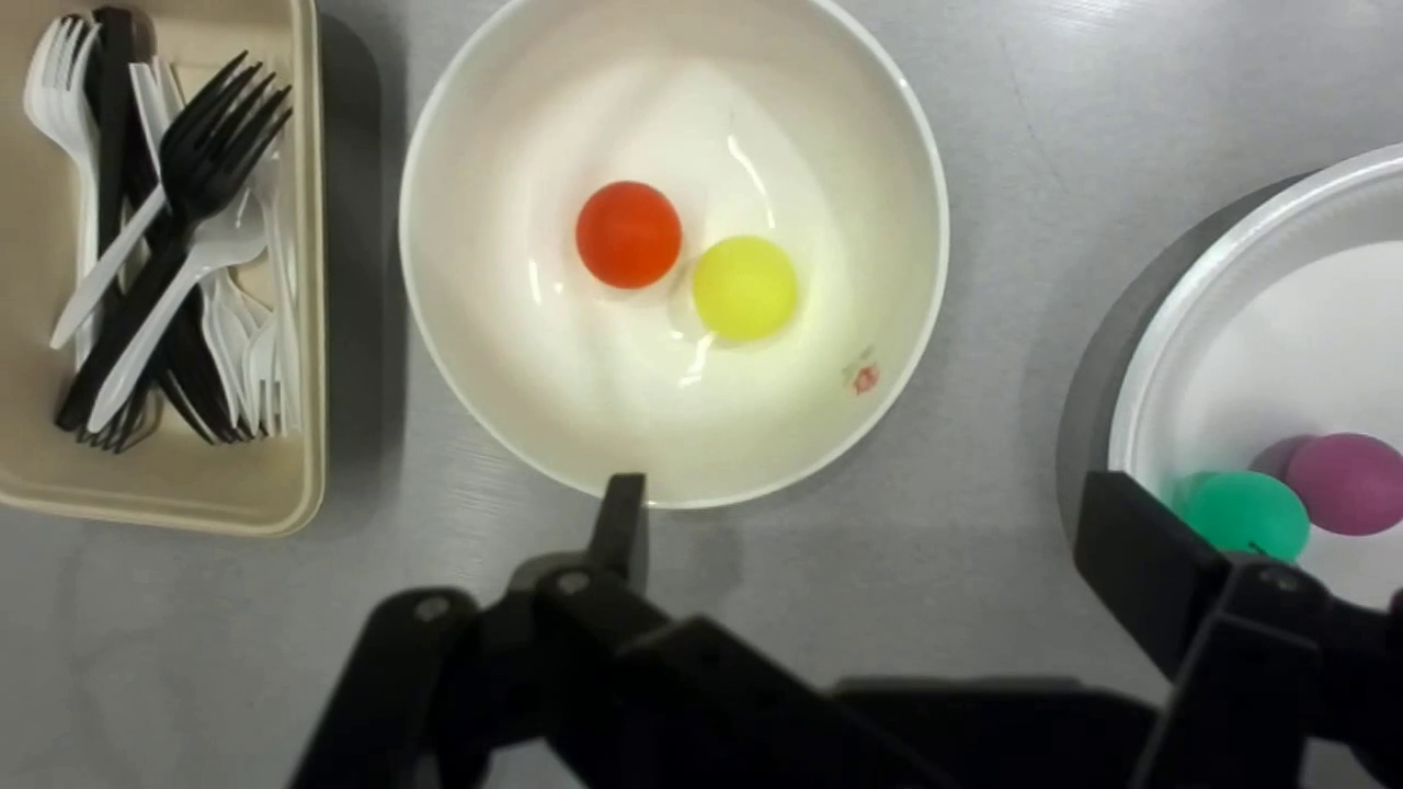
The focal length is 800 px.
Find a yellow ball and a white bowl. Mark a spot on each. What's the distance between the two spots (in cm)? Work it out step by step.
Yellow ball: at (744, 287), depth ~ 29.3 cm
White bowl: at (493, 275), depth ~ 30.6 cm
Gap in the image plane ~ 9.5 cm
Depth gap = 30.6 - 29.3 = 1.3 cm
Distance = sqrt(gap in the image plane**2 + depth gap**2) = sqrt(9.5**2 + 1.3**2) = 9.6 cm
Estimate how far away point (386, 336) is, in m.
0.35
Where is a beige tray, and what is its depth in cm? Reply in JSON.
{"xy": [166, 509], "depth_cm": 32.2}
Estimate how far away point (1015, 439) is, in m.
0.34
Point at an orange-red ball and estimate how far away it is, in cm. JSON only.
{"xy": [627, 235], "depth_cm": 29.0}
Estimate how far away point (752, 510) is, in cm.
35.5
